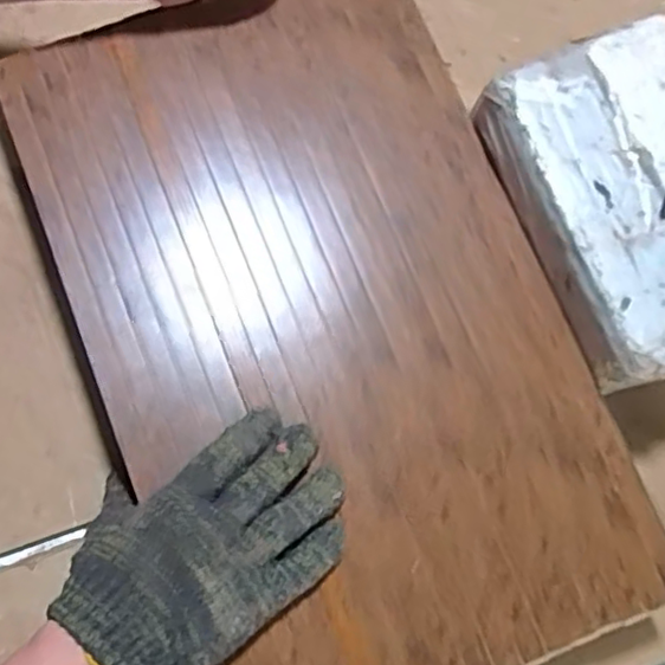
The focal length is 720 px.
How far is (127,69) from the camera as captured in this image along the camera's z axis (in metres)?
0.464

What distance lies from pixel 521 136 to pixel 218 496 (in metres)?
0.276

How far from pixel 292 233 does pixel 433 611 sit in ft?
0.783

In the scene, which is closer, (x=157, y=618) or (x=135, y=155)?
(x=157, y=618)

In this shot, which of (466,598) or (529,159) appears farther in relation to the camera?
(529,159)

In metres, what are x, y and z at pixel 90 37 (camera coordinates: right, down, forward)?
(-0.158, -0.191, 0.465)

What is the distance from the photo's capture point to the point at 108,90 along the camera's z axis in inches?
18.03

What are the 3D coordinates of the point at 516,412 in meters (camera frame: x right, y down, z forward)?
(0.106, 0.049, 0.451)

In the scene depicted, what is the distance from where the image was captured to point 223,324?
0.440 meters

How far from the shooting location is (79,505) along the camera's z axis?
0.449 m

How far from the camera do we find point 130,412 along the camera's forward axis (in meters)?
0.415

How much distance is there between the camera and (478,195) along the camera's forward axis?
0.486 m

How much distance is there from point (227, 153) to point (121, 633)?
29.5 cm

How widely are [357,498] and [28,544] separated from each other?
21.4 cm

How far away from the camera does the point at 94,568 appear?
36.2 cm

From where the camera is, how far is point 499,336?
460 mm

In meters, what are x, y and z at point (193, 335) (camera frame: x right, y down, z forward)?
(-0.086, 0.002, 0.435)

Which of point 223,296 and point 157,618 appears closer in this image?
point 157,618

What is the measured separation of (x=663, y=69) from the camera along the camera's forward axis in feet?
1.562

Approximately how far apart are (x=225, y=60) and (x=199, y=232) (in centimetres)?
12.0

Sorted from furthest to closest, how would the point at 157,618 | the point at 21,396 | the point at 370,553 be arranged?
the point at 21,396 > the point at 370,553 > the point at 157,618

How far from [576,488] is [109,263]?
309 mm

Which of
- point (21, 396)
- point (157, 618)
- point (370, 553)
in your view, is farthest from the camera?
point (21, 396)
